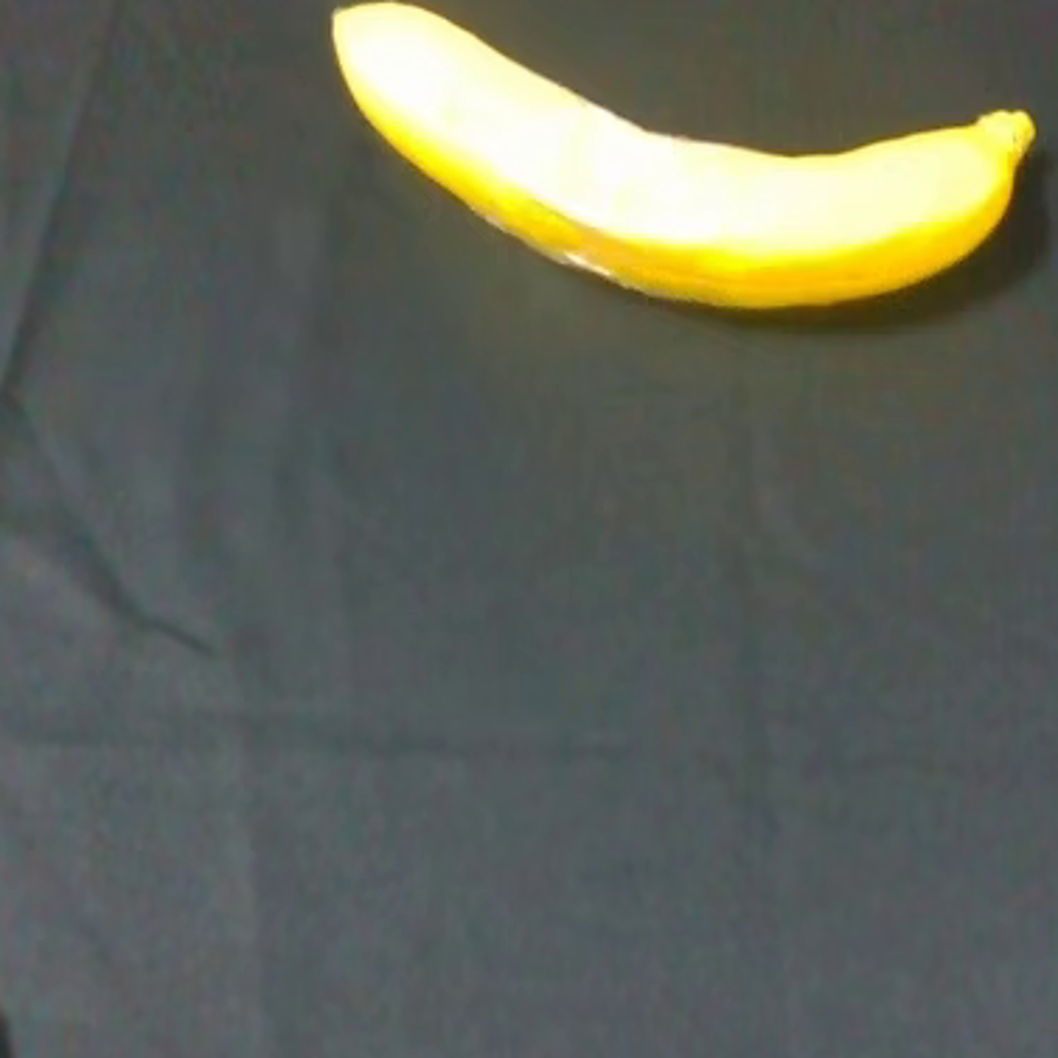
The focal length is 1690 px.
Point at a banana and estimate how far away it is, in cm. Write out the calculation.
Pixel: (674, 181)
Edges: (368, 122), (993, 231)
Size in pixels = sqrt((993 - 368)^2 + (231 - 122)^2) = 634 px
Real size ≈ 17.2 cm
Distance from the camera = focal length * real size / size in pixels = 1690 * 17.2 / 634 = 45.8 cm
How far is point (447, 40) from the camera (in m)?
0.460
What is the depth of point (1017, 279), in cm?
43.5
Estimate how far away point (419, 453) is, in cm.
43.8
